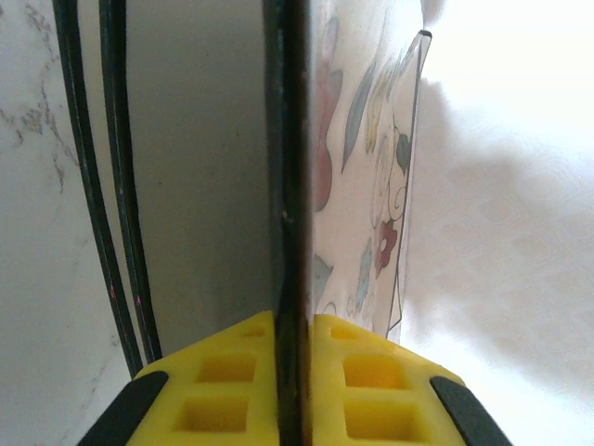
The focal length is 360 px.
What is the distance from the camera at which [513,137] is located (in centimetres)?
33.6

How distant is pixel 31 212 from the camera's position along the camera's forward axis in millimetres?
89

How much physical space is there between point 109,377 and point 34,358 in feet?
0.087

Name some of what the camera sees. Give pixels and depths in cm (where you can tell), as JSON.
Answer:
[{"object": "table", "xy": [28, 186], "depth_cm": 8.7}, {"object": "square plate", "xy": [364, 186]}]

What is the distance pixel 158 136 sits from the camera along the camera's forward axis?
103 millimetres

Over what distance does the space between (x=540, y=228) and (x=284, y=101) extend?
0.390 meters

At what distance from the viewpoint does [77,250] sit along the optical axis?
0.329ft

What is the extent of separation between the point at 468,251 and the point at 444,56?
20.3 centimetres

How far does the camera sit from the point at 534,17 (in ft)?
0.981

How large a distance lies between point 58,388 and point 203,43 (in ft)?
0.359

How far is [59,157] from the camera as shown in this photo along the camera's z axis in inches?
3.63

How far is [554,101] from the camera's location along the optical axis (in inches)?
12.22

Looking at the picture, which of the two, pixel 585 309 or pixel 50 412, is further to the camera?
pixel 585 309

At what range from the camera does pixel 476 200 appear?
37.4 centimetres

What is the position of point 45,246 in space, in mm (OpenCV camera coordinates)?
(-65, 7, 93)

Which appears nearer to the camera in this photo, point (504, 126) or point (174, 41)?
point (174, 41)

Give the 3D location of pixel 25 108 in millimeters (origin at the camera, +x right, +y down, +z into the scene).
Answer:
(-63, -26, 84)

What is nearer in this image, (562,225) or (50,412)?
(50,412)
